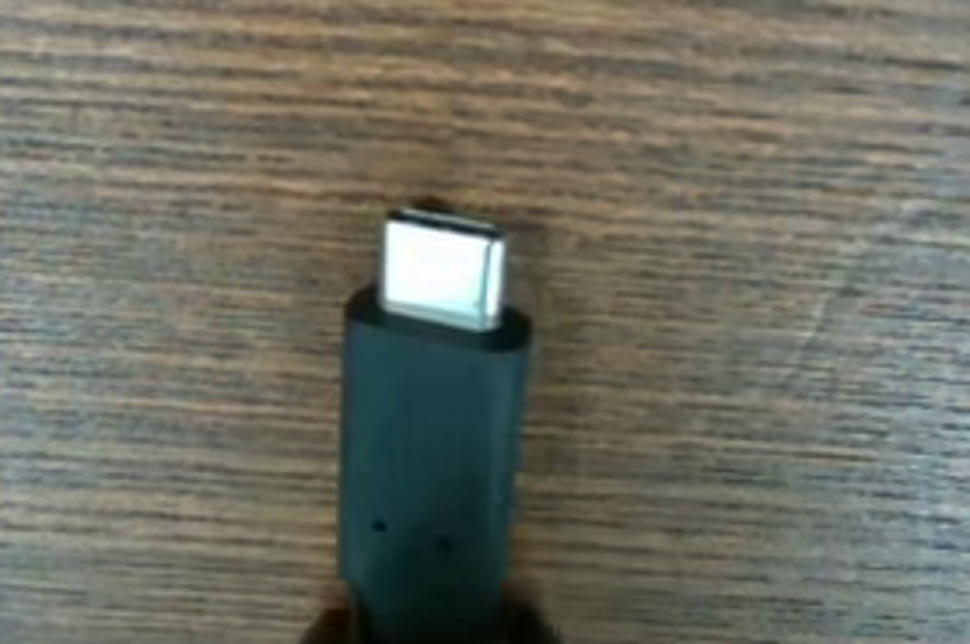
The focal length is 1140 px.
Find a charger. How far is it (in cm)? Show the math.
Pixel: (439, 453)
Opposite edges: (339, 544), (510, 552)
Size in the image = √((510 − 339)² + (552 − 544)²) = 171 px
Real size ≈ 1.2 cm
Distance = focal length × real size / size in the image = 1140 × 1.2 / 171 = 8.0 cm
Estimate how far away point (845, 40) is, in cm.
6.7
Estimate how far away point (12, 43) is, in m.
0.069
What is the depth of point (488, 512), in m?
0.080
